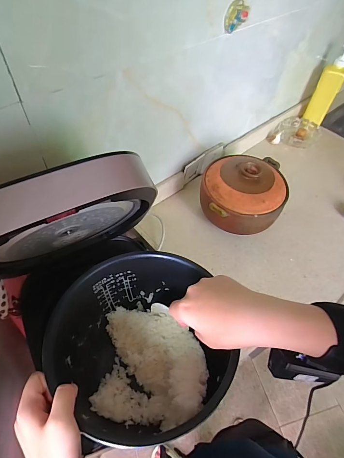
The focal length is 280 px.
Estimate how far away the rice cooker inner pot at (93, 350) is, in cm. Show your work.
Edges: (42, 352), (240, 352)
True size ≈ 28.2 cm
Size in the image = 240 − 42 = 198 px
Distance from the camera = focal length × true size ÷ size in the image = 280 × 28.2 ÷ 198 = 39.9 cm
